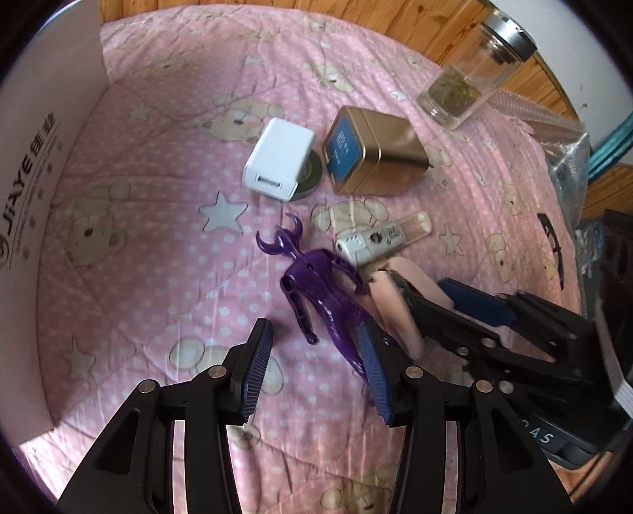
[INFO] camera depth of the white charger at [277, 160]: 12.0 cm
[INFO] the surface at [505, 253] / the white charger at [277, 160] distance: 25.0 cm
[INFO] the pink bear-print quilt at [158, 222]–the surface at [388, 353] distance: 13.5 cm
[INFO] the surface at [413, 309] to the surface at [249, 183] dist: 11.3 cm
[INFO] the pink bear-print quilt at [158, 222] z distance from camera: 11.9 cm
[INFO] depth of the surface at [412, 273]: 13.3 cm
